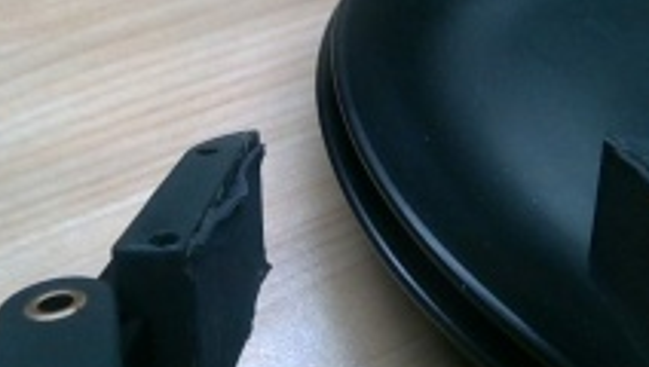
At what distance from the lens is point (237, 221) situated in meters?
0.086

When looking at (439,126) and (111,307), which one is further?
(439,126)

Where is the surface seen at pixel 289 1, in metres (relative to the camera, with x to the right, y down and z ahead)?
(-0.012, -0.063, 0.228)

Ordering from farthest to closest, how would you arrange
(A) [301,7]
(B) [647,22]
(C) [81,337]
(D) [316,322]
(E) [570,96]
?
1. (A) [301,7]
2. (B) [647,22]
3. (E) [570,96]
4. (D) [316,322]
5. (C) [81,337]

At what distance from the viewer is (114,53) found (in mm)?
204

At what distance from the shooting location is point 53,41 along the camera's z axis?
0.207 metres

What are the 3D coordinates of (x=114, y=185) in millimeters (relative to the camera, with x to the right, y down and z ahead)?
(-52, 0, 169)

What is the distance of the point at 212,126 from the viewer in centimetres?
18.4

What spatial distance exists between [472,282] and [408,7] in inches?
3.68

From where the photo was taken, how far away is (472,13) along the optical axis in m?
0.189

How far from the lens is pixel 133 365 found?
7.1cm

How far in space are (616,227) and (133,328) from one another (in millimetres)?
63

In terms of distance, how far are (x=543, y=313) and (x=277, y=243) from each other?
0.071 m

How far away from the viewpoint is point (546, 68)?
0.179 meters

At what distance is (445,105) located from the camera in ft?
0.532

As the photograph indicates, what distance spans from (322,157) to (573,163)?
0.210ft

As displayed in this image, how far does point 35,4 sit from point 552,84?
0.166 m

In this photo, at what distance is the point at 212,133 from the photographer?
0.599ft

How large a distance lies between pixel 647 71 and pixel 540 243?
80 millimetres

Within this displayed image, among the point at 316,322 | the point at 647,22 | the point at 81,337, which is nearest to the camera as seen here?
the point at 81,337

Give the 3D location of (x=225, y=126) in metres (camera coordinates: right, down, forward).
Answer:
(-0.027, -0.016, 0.185)

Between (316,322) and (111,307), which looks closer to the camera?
(111,307)

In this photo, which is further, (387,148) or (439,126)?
(439,126)
